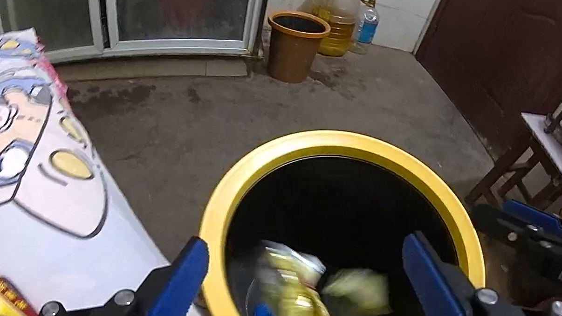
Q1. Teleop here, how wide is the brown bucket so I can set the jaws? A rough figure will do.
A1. about 0.21 metres

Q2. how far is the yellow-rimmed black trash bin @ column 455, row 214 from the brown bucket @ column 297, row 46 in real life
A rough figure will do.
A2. about 1.00 metres

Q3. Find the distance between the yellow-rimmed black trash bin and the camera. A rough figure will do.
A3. about 0.28 metres

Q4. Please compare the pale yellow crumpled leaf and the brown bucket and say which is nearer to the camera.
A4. the pale yellow crumpled leaf

